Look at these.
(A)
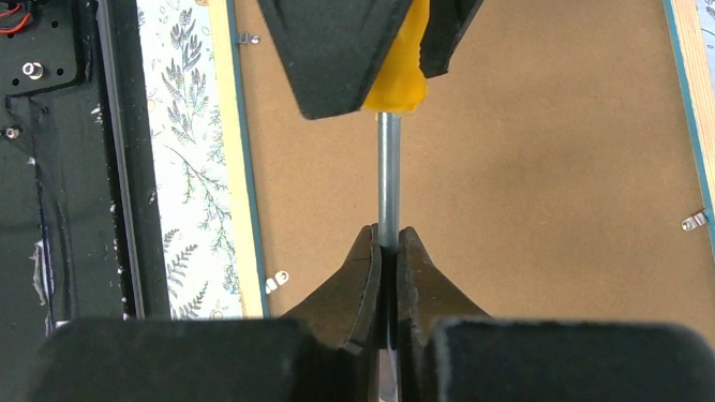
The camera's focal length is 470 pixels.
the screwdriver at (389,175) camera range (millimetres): 116
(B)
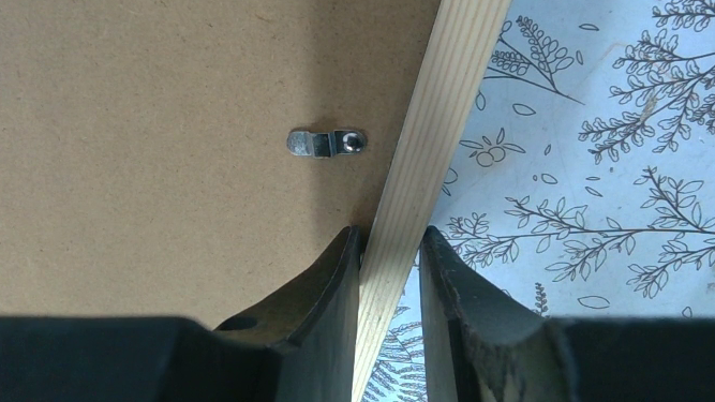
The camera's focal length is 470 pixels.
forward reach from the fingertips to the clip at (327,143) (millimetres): 15
